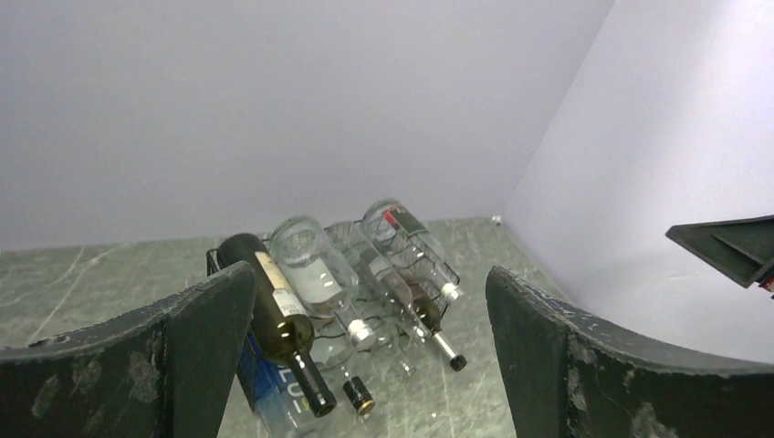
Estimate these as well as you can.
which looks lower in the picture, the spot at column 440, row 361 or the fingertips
the spot at column 440, row 361
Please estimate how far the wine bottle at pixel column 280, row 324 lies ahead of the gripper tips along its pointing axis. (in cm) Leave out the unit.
12.9
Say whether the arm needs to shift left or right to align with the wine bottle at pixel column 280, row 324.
left
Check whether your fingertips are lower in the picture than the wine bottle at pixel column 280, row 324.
no
